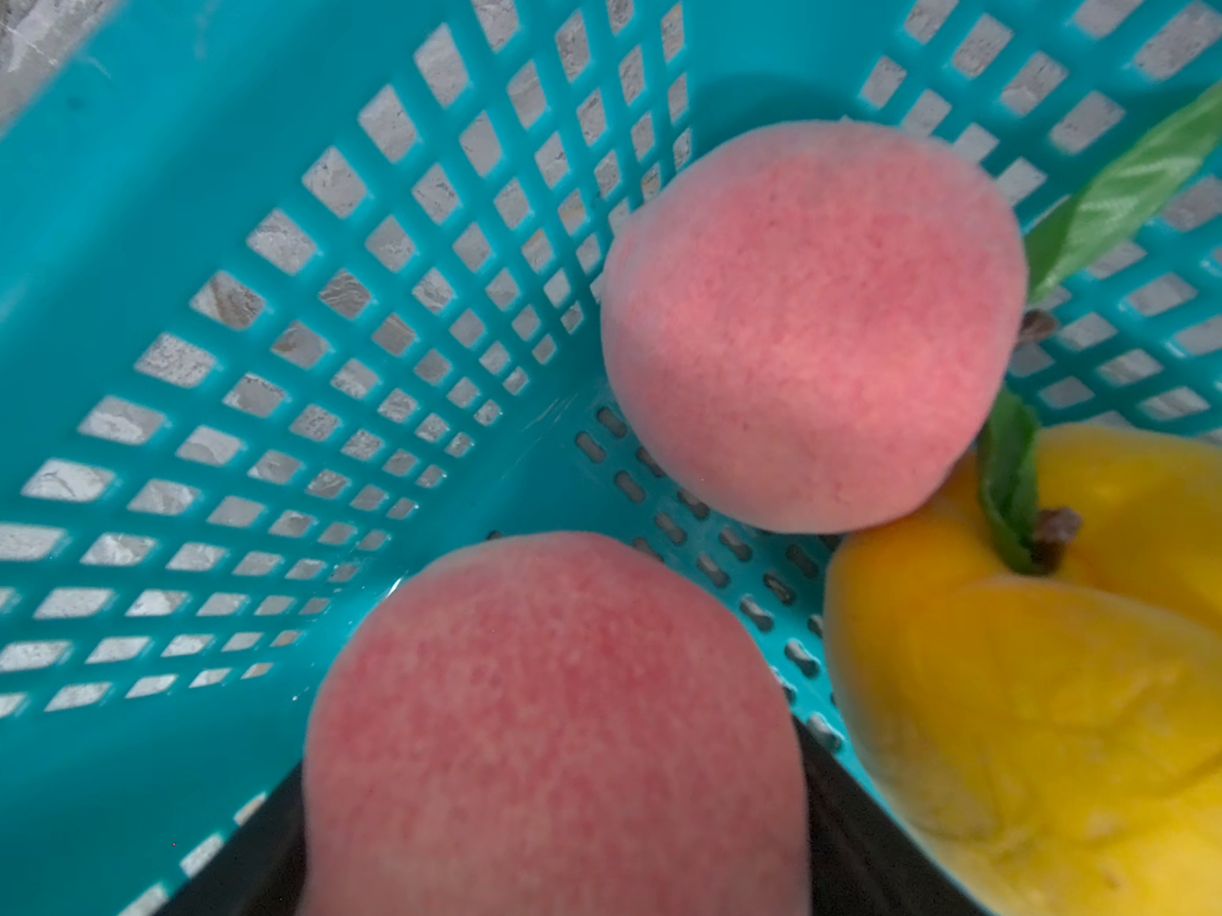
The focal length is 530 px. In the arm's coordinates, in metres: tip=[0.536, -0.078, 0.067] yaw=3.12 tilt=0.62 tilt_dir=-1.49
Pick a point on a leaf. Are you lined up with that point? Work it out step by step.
Leaf: at (1128, 191)
Where the gripper would land, going straight down: (568, 746)
Offset right in the picture ~ 0.089 m
Offset up in the picture ~ 0.085 m
Picture right, in the arm's axes = (cos(yaw), sin(yaw)) = (cos(3.12), sin(3.12)) = (-1.000, 0.022)
Picture up, in the arm's axes = (-sin(yaw), cos(yaw)) = (-0.022, -1.000)
Move = offset right * picture right + offset up * picture up = 0.089 * (-1.000, 0.022) + 0.085 * (-0.022, -1.000) = (-0.091, -0.083) m
New position = tip + move = (0.536, -0.078) + (-0.091, -0.083) = (0.445, -0.161) m
Distance to move = sqrt((-0.091)**2 + (-0.083)**2) = 0.123 m
Lined up (within 0.02 m)? 0.123 >= 0.02, so no
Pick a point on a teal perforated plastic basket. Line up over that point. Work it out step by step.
Teal perforated plastic basket: at (214, 368)
Where the gripper would land, going straight down: (568, 746)
Offset right in the picture ~ -0.048 m
Offset up in the picture ~ 0.058 m
Picture right, in the arm's axes = (cos(yaw), sin(yaw)) = (cos(3.12), sin(3.12)) = (-1.000, 0.022)
Picture up, in the arm's axes = (-sin(yaw), cos(yaw)) = (-0.022, -1.000)
Move = offset right * picture right + offset up * picture up = -0.048 * (-1.000, 0.022) + 0.058 * (-0.022, -1.000) = (0.047, -0.059) m
New position = tip + move = (0.536, -0.078) + (0.047, -0.059) = (0.583, -0.137) m
Distance to move = sqrt(0.047**2 + (-0.059)**2) = 0.075 m
Lined up before the move (within 0.02 m)? 0.075 >= 0.02, so no
